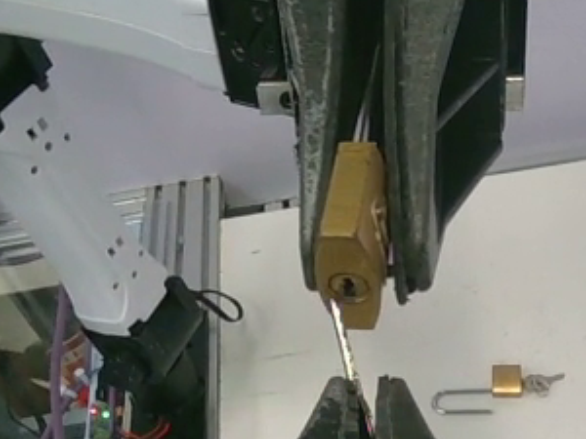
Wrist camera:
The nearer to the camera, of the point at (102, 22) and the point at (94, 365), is the point at (102, 22).
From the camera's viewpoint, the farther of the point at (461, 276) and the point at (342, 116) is the point at (461, 276).
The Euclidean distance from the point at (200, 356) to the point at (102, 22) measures 428 millimetres.
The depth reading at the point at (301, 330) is 749 millimetres.
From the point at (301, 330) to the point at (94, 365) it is 209 millimetres.
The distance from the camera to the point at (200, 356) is 740 millimetres.
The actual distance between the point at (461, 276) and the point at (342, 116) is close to 620 millimetres.
